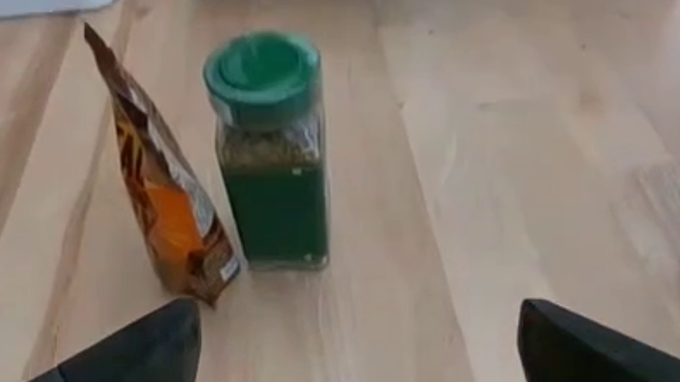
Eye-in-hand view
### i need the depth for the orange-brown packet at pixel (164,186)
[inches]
That's 8.0 inches.

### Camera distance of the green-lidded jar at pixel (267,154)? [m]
I'd say 0.218 meters.

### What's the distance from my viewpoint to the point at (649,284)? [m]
0.266 meters.

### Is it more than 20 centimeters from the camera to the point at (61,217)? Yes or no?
Yes.

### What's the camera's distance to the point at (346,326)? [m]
0.255 meters or so.

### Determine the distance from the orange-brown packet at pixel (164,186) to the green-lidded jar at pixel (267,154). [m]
~0.041 meters

